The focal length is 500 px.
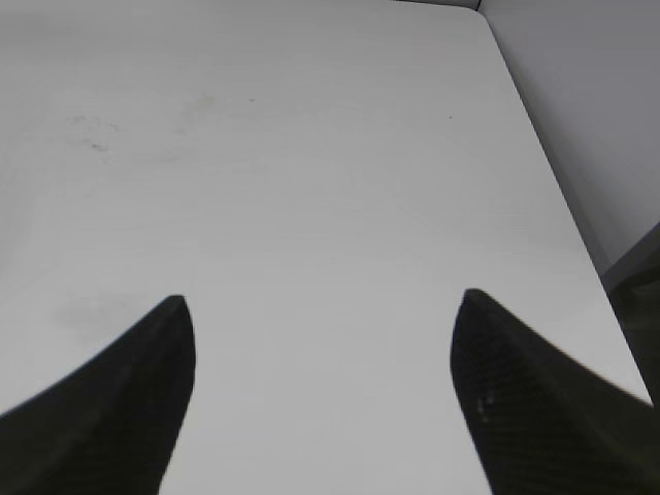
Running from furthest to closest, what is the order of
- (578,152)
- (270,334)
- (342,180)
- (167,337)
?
(578,152), (342,180), (270,334), (167,337)

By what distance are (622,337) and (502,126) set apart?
22.9 centimetres

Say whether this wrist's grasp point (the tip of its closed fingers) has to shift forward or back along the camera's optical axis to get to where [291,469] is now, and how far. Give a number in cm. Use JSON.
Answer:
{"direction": "forward", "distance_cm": 17.0}

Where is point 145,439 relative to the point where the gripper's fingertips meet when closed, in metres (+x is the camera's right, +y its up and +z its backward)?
(-0.032, -0.012, 0.030)

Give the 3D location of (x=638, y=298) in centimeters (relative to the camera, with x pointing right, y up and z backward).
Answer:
(28.1, -6.4, -46.8)

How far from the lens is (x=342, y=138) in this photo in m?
0.468

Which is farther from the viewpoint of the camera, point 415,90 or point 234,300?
point 415,90

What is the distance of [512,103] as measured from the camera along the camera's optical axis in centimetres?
53.0

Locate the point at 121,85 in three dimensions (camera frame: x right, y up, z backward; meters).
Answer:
(-0.198, 0.135, -0.478)

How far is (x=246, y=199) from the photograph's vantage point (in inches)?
16.12

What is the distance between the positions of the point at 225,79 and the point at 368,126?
5.89 inches

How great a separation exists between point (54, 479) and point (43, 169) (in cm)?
40.4

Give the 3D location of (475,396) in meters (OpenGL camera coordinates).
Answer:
(0.030, -0.036, -0.108)

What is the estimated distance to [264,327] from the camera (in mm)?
342

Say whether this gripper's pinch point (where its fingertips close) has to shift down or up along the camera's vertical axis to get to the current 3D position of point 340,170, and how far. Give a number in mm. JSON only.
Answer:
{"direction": "up", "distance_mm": 76}

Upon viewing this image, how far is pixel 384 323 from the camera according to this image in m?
0.355

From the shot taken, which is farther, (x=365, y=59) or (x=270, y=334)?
(x=365, y=59)

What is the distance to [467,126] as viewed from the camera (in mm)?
499

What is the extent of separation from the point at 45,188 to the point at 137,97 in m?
0.124

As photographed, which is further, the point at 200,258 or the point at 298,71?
the point at 298,71

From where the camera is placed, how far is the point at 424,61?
0.560m

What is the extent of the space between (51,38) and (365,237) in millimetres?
380

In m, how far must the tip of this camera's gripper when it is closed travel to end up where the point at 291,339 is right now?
0.225

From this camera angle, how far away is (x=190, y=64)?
1.672 feet

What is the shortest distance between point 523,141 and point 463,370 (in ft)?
1.400

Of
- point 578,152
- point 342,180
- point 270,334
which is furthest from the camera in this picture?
point 578,152

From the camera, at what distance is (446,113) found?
19.99 inches
